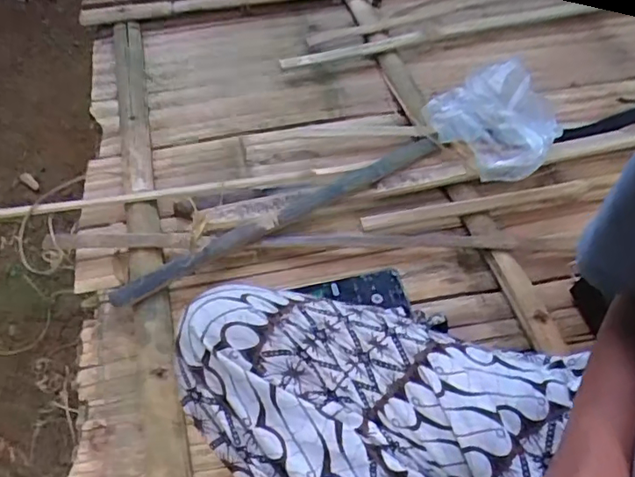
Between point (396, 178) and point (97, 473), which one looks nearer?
point (97, 473)

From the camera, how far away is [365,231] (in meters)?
0.743

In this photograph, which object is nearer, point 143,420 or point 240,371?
point 240,371

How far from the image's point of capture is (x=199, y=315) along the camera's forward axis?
48.6 centimetres

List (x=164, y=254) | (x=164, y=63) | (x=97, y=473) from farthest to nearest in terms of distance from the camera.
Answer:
(x=164, y=63), (x=164, y=254), (x=97, y=473)

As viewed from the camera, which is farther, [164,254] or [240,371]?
[164,254]

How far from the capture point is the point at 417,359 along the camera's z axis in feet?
1.625

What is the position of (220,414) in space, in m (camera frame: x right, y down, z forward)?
(-0.081, 0.147, 0.470)

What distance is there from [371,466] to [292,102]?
66.6cm

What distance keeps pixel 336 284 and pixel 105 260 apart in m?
0.308

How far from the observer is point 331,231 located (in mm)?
743

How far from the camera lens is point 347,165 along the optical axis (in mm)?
811

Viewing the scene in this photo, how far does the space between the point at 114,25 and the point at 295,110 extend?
353mm

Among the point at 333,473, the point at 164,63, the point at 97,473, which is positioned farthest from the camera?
the point at 164,63

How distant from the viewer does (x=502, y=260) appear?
2.388 feet

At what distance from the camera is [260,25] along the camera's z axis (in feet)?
3.311

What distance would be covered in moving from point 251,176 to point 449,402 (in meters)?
0.447

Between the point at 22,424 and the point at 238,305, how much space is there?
81.8 cm

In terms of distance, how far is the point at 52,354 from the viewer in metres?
1.146

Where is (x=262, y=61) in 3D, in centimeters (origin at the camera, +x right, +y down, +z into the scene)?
(-9.3, -30.1, 95.9)

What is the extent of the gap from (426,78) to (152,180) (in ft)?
1.533

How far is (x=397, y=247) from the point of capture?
741 mm

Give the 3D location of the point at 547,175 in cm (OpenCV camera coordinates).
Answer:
(33.2, -9.0, 81.3)
